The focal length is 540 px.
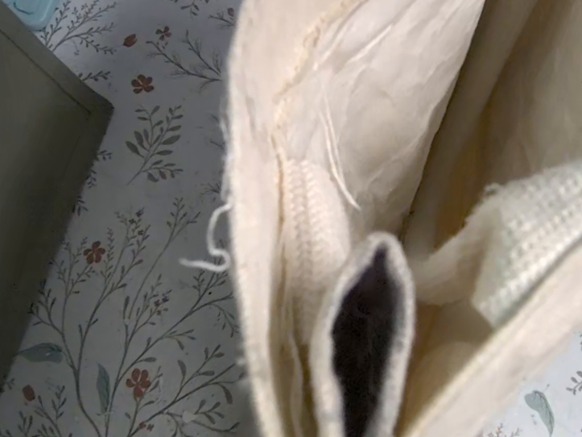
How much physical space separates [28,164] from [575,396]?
1.253 feet

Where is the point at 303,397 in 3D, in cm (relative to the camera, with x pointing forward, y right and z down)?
(7.8, 0.2, 2.5)

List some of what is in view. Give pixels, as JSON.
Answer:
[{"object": "rim cloth", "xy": [526, 56]}]

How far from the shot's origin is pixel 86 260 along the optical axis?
15.24 inches

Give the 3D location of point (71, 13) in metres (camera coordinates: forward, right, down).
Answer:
(0.459, -0.173, -0.152)

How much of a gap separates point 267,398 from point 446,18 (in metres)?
0.105

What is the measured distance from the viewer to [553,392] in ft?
1.121

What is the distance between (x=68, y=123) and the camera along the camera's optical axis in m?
0.389

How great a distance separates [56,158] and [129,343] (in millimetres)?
127

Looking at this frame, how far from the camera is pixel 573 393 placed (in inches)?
13.41

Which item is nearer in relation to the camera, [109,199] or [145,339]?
[145,339]

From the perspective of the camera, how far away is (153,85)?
43.3 cm

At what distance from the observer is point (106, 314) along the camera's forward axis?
1.225 feet

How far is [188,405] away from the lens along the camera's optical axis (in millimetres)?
351

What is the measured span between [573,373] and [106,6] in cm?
43.9

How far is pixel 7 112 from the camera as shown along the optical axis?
13.41 inches
